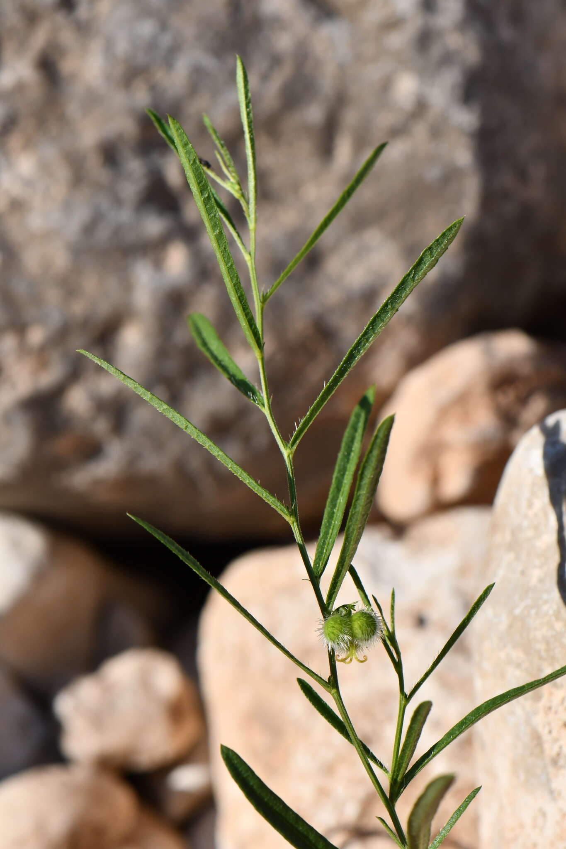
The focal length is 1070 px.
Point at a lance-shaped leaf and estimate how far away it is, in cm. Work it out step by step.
Position in the image: (214, 232)
Opposite edges: (172, 118), (259, 352)
Size in pixels = sqrt((259 - 172)^2 + (352 - 118)^2) = 250 px
True size ≈ 3.0 cm
Depth = focal length * true size / size in pixels = 1070 * 3.0 / 250 = 12.8 cm
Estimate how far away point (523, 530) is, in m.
0.17
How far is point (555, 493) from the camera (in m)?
0.16
